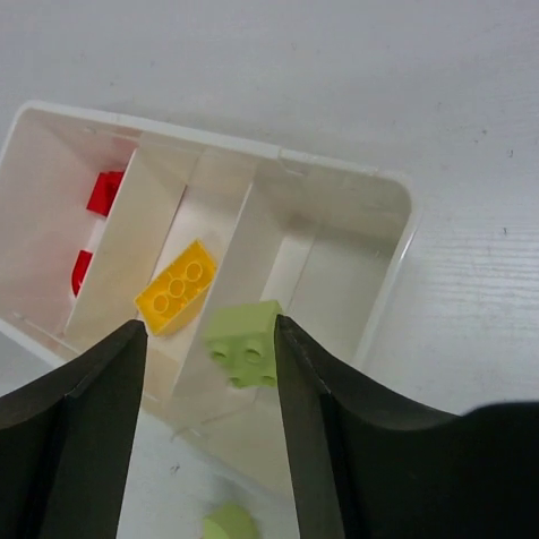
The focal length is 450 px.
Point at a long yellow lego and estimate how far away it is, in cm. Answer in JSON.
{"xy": [171, 300], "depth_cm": 29.3}
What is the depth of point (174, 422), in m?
0.206
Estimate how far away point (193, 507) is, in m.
0.289
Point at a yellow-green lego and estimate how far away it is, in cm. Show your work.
Pixel: (229, 522)
Edge pixels: (204, 521), (253, 521)
Size in pixels = 253 − 204 = 49 px
Real size ≈ 3.0 cm
Depth = focal length × real size / size in pixels = 450 × 3.0 / 49 = 27.6 cm
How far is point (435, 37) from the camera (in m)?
0.274
